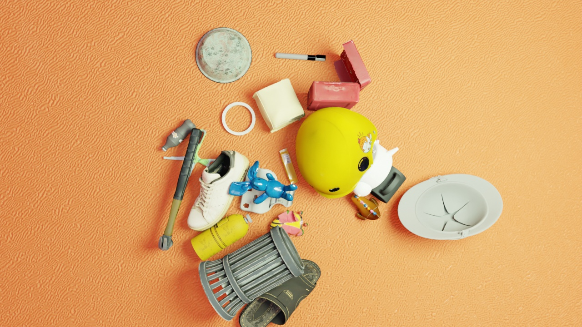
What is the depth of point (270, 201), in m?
1.109
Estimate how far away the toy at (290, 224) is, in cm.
115.2
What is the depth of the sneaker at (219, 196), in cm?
110.0
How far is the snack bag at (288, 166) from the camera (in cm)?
116.4
